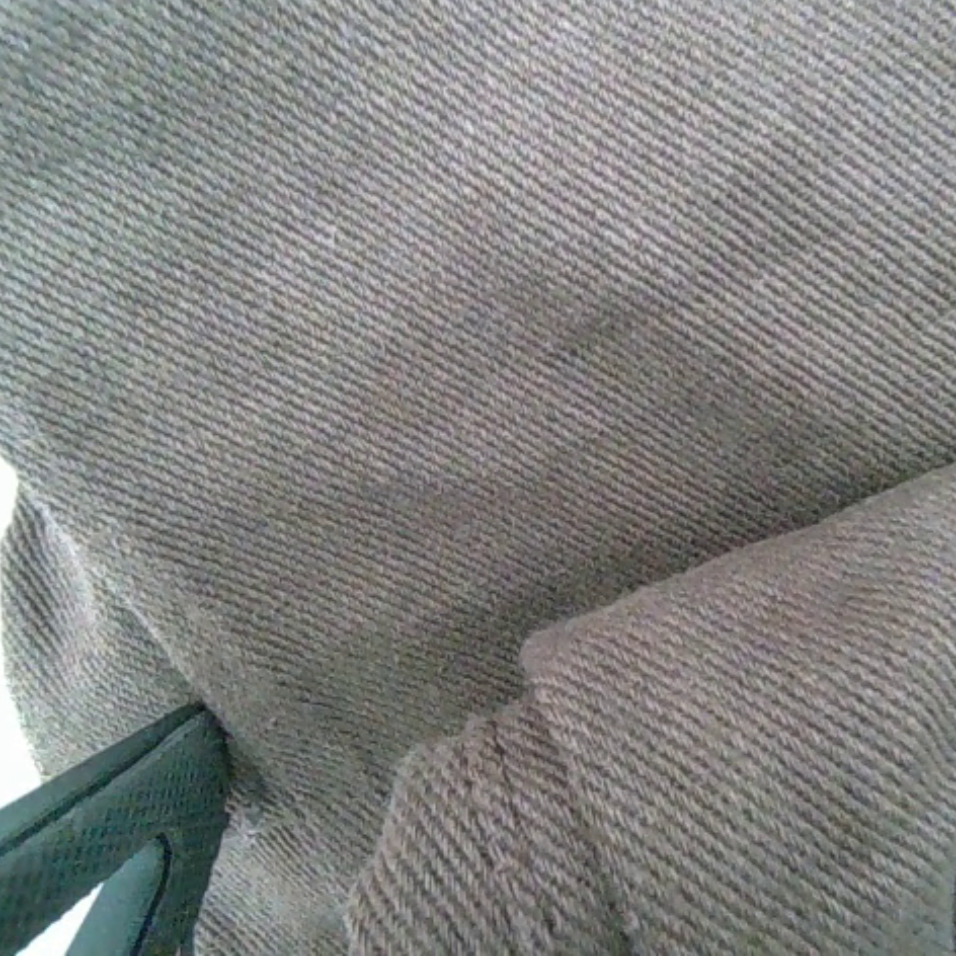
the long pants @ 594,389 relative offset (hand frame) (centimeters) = left: 0, up: 4 and forward: 2
